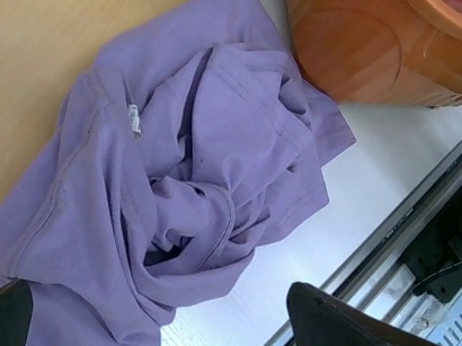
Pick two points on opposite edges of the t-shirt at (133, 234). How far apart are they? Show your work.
Actual span ≈ 15.4 cm
Opposite edges: (48, 142), (197, 303)
Apparent span = √((197 - 48)² + (303 - 142)²) = 219 px
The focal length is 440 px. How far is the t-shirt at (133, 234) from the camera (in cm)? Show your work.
Depth = focal length · actual span / apparent span = 440 · 15.4 / 219 = 30.9 cm
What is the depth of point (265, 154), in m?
0.35
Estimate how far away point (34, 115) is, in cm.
36.9
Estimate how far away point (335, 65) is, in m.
0.40
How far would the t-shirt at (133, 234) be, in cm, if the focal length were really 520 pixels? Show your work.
Depth = focal length · actual span / apparent span = 520 · 15.4 / 219 = 36.6 cm
